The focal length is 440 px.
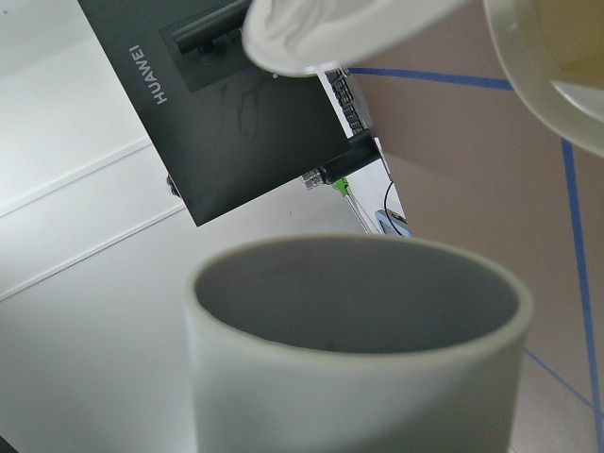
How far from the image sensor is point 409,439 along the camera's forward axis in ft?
0.256

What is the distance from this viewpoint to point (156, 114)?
74.7 cm

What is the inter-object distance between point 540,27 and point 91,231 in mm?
2747

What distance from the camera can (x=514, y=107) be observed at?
398 millimetres

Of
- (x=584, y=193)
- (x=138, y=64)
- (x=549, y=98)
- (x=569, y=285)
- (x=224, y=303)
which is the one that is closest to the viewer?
(x=224, y=303)

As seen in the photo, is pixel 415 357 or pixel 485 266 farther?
pixel 485 266

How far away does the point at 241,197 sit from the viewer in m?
0.771

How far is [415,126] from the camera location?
0.600 m

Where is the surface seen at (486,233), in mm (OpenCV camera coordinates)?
(237, 11, 564)

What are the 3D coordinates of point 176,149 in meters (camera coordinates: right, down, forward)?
(-0.218, -0.130, 0.753)

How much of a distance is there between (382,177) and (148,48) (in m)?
0.662

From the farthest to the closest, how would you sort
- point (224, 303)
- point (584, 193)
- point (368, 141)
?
point (368, 141)
point (584, 193)
point (224, 303)

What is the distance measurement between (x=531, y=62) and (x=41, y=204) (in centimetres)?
275.3

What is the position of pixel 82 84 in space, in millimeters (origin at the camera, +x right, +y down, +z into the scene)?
(-1164, -742, 2299)

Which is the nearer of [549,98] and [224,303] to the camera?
[224,303]

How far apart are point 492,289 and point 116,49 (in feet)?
2.577

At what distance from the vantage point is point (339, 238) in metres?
0.143

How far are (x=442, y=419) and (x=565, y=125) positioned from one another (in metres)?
0.136

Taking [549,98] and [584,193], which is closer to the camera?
[549,98]

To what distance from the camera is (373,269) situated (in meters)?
0.141

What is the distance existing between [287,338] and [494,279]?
0.065m

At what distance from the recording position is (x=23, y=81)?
2.226m

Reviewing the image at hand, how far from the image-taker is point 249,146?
771 mm
